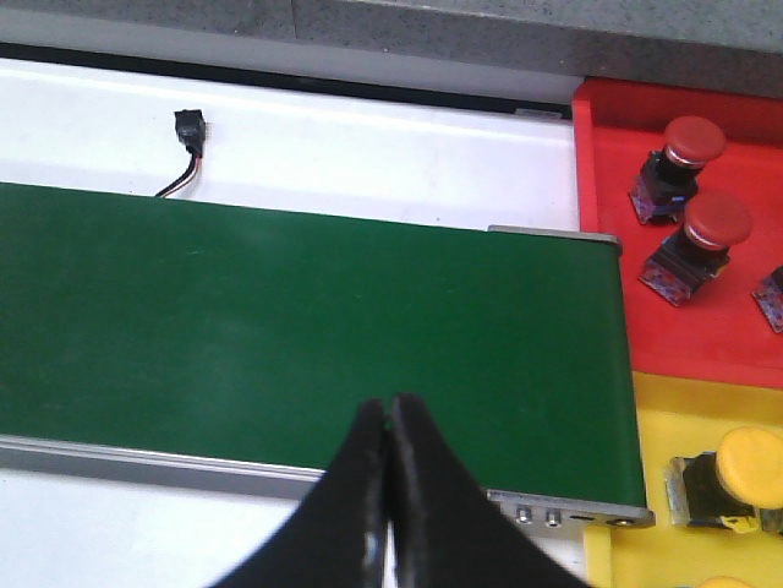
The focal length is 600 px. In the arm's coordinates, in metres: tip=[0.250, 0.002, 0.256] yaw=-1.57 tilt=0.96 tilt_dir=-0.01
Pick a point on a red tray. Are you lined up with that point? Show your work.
Red tray: at (716, 337)
Spot straight below the gripper: (399, 583)
Offset right in the image ≈ 0.211 m
Offset up in the image ≈ 0.152 m
Image right, in the arm's axes = (cos(yaw), sin(yaw)) = (cos(-1.57), sin(-1.57)) = (0.001, -1.000)
Image up, in the arm's axes = (-sin(yaw), cos(yaw)) = (1.000, 0.001)
Move = offset right × image right + offset up × image up = 0.211 × (0.001, -1.000) + 0.152 × (1.000, 0.001) = (0.152, -0.211) m
Target = tip + move = (0.250, 0.002) + (0.152, -0.211) = (0.402, -0.209) m
Distance to move = √(0.152² + (-0.211)²) = 0.260 m
Lined up (within 0.02 m)? 0.260 ≥ 0.02, so no
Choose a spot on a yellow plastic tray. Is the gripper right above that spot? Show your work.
Yellow plastic tray: at (686, 415)
Spot straight below the gripper: (399, 583)
Offset right in the image ≈ 0.176 m
Offset up in the image ≈ 0.098 m
Image right, in the arm's axes = (cos(yaw), sin(yaw)) = (cos(-1.57), sin(-1.57)) = (0.001, -1.000)
Image up, in the arm's axes = (-sin(yaw), cos(yaw)) = (1.000, 0.001)
Move = offset right × image right + offset up × image up = 0.176 × (0.001, -1.000) + 0.098 × (1.000, 0.001) = (0.098, -0.176) m
Target = tip + move = (0.250, 0.002) + (0.098, -0.176) = (0.348, -0.174) m
Distance to move = √(0.098² + (-0.176)²) = 0.201 m
Lined up (within 0.02 m)? 0.201 ≥ 0.02, so no
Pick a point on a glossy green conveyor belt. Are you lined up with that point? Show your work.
Glossy green conveyor belt: at (169, 325)
Spot straight below the gripper: (399, 583)
Offset right in the image ≈ -0.119 m
Offset up in the image ≈ 0.122 m
Image right, in the arm's axes = (cos(yaw), sin(yaw)) = (cos(-1.57), sin(-1.57)) = (0.001, -1.000)
Image up, in the arm's axes = (-sin(yaw), cos(yaw)) = (1.000, 0.001)
Move = offset right × image right + offset up × image up = -0.119 × (0.001, -1.000) + 0.122 × (1.000, 0.001) = (0.122, 0.119) m
Target = tip + move = (0.250, 0.002) + (0.122, 0.119) = (0.372, 0.121) m
Distance to move = √(0.122² + 0.119²) = 0.170 m
Lined up (within 0.02 m)? 0.170 ≥ 0.02, so no
